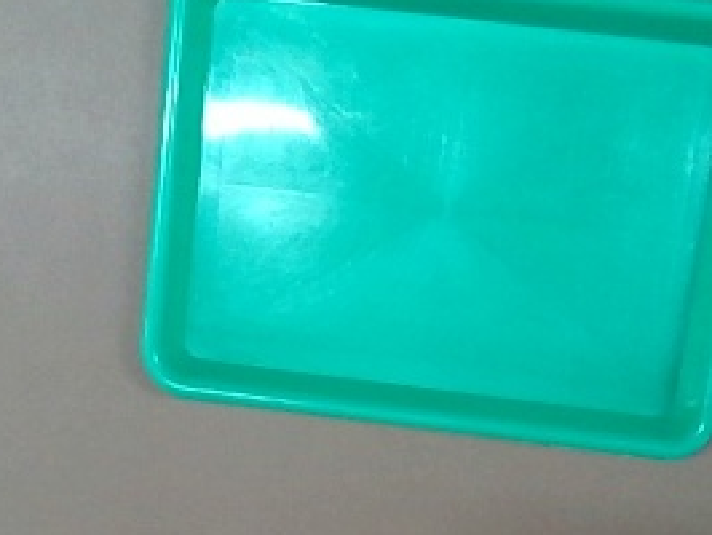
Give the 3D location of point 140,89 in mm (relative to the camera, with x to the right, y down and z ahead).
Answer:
(-126, -102, 623)

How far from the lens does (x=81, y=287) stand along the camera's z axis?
630 mm

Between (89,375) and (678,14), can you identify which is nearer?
(678,14)

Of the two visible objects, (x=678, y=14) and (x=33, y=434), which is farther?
(x=33, y=434)

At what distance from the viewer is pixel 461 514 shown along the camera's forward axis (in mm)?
624

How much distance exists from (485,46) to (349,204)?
117 millimetres

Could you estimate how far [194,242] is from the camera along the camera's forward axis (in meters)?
0.62

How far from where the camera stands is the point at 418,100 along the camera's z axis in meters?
0.62

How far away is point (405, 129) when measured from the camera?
617 mm

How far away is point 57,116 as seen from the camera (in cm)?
62.6

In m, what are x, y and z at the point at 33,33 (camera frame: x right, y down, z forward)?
(-0.188, -0.134, 0.625)

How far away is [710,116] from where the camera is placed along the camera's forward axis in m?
0.61

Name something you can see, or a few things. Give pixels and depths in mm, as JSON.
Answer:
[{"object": "green tray", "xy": [464, 199], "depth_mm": 617}]

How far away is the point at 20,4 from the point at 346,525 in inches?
14.31

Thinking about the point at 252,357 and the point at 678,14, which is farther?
the point at 252,357

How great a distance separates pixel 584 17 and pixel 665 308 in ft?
0.56

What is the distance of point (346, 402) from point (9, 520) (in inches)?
9.09

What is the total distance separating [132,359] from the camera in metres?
0.63
